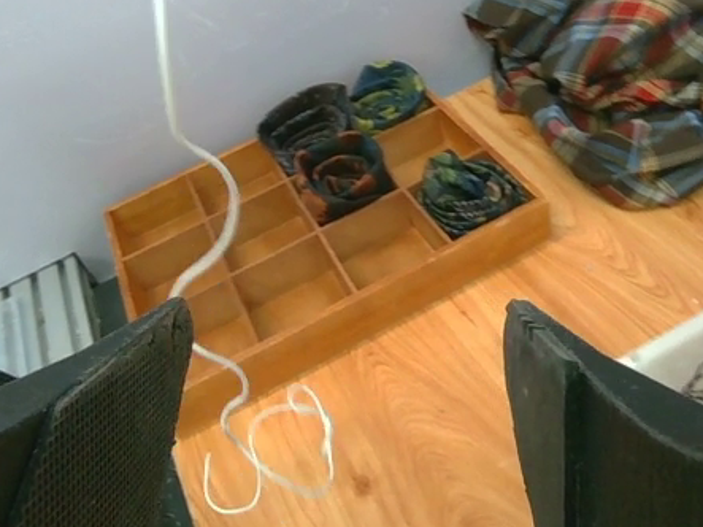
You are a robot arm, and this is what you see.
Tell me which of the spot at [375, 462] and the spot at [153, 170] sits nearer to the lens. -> The spot at [375, 462].
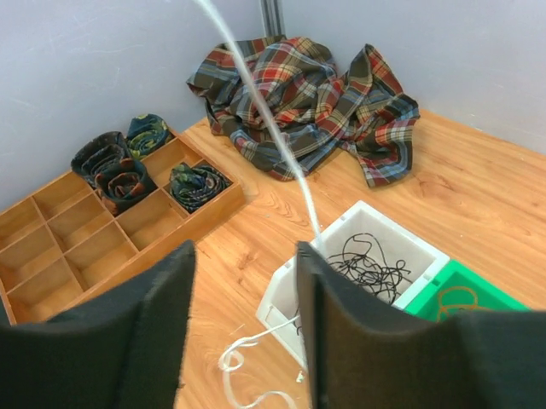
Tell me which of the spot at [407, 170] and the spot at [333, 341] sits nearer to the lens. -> The spot at [333, 341].
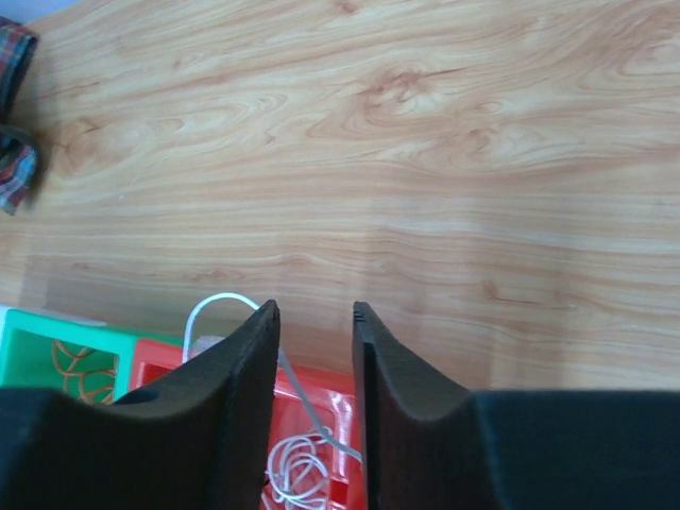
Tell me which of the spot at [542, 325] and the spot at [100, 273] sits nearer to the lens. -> The spot at [542, 325].
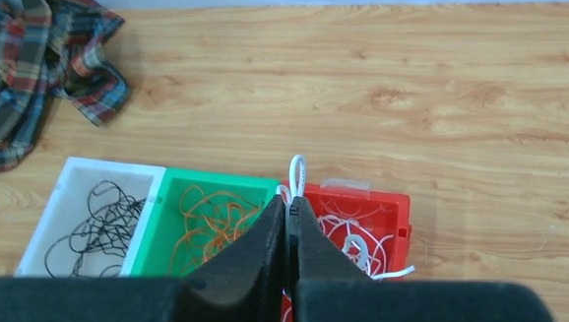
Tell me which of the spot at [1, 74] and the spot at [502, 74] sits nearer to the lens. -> The spot at [502, 74].
